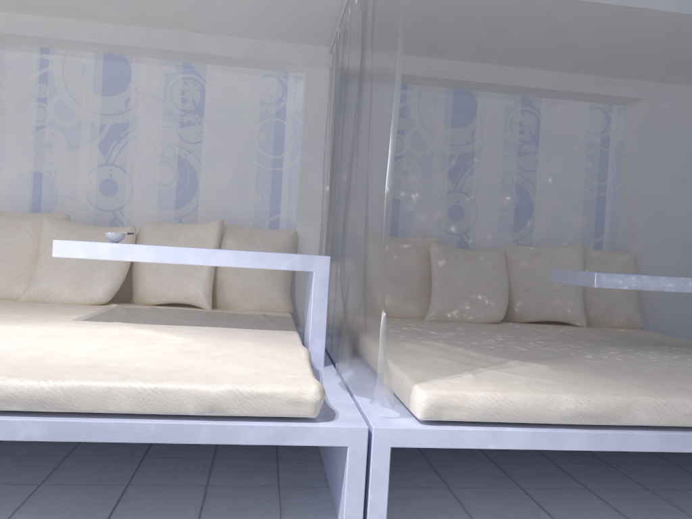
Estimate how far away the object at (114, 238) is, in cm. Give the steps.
Opposite edges: (104, 235), (126, 236)
Physical size: about 9.0 cm
Size in the image = sqrt((126 - 104)^2 + (236 - 235)^2) = 22 px
Focal length: about 600 px
Distance = focal length * physical size / size in the image = 600 * 9.0 / 22 = 245.5 cm
